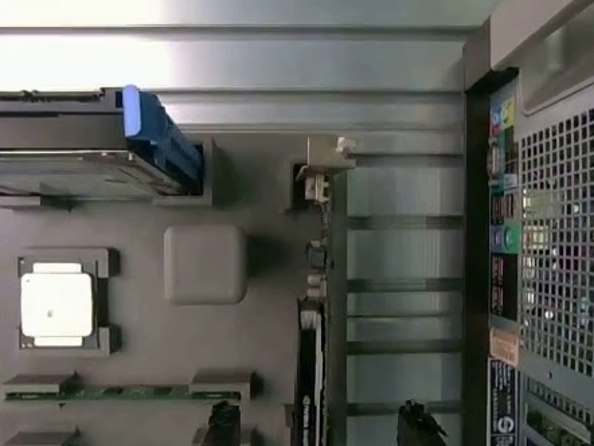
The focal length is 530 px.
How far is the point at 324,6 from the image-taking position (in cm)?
34.1

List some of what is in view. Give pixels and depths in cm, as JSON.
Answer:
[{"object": "gpu", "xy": [309, 391], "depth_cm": 25.1}]

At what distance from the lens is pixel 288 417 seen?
305 millimetres

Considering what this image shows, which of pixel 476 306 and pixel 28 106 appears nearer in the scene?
pixel 28 106

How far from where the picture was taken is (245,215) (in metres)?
0.330

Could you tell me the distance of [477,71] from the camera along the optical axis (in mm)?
305

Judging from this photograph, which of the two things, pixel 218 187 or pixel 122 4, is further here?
pixel 122 4

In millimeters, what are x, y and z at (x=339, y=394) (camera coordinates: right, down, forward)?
(27, 108, 326)

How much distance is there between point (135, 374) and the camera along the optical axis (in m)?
0.323

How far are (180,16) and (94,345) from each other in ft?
0.687

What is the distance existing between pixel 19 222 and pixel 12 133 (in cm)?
16.6

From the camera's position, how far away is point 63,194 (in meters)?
0.291

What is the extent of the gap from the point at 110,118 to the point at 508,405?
0.278m

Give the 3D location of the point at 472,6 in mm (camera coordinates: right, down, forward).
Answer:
(111, -136, 342)

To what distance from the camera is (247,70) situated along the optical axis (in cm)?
33.9

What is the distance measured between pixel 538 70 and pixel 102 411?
1.045ft

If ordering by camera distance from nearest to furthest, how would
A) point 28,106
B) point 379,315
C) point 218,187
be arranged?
point 28,106 < point 218,187 < point 379,315

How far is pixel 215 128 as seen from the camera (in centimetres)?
33.8
